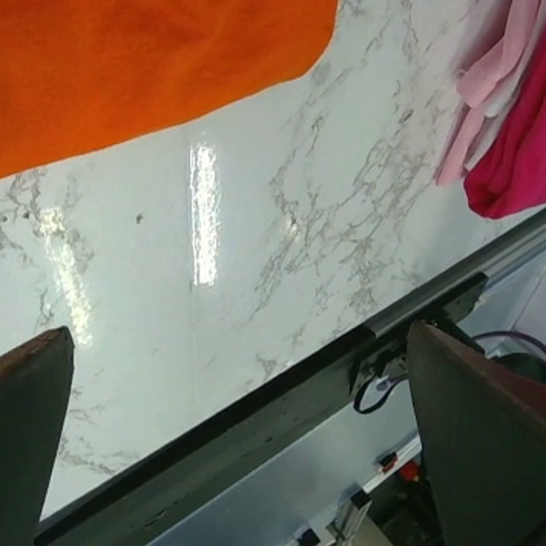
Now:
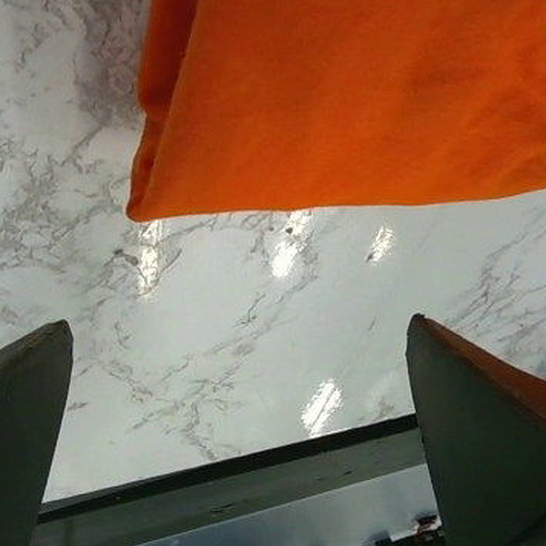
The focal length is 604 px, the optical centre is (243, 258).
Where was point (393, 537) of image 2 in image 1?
[366, 488]
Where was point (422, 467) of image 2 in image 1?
[346, 409]
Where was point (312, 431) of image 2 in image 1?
[202, 411]
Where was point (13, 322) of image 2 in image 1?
out of view
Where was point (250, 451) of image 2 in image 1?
[148, 452]
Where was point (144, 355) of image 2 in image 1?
out of view
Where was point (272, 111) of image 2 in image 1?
out of view
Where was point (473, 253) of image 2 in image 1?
[251, 184]
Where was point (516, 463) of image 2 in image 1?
on the gripper
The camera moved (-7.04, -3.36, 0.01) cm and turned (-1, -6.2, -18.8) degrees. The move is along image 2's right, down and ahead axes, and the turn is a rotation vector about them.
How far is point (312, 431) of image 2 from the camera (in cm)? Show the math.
Same point in image 1: (202, 411)
Lens distortion: small
Corrected for the turn = (202, 411) rotated by (1, 6.2, 18.8) degrees = (221, 389)
Disparity in x = 221 − 312 = -91 px
Pixels from centre = 221 − 243 = -22 px
Depth = (focal length × move right − pixels from centre × move ahead) / disparity = (604 × (-7.04) − (-22) × 0.01) / (-91) = (-4252.16 − (-0.22)) / (-91) = -4251.94 / (-91) = 46.7 cm
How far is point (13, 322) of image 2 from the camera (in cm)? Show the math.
Same point in image 1: out of view, so can't triangulate
Depth ≈ 24.4 cm
